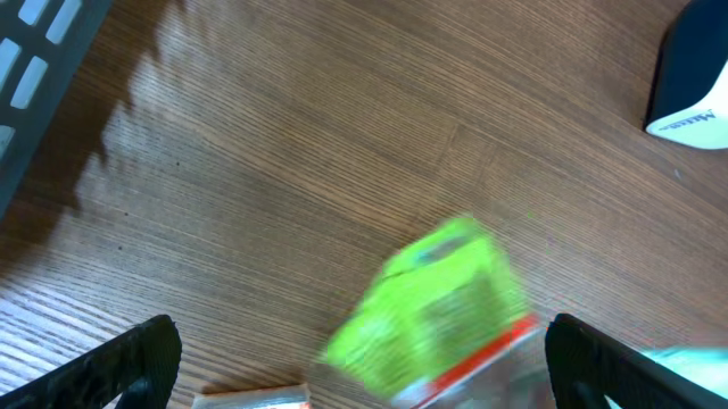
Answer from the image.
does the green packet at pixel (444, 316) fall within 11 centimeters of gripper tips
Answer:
nope
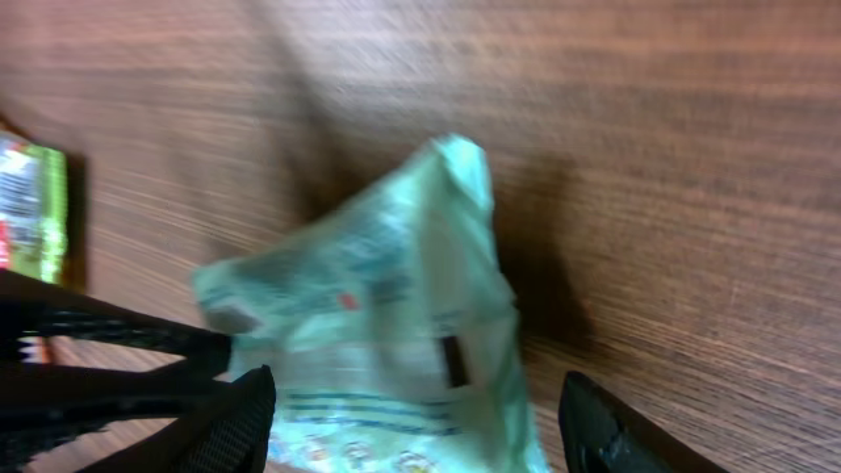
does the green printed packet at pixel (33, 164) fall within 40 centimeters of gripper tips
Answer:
yep
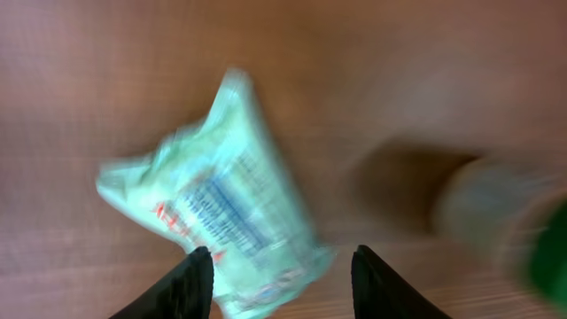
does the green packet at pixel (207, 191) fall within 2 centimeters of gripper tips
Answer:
nope
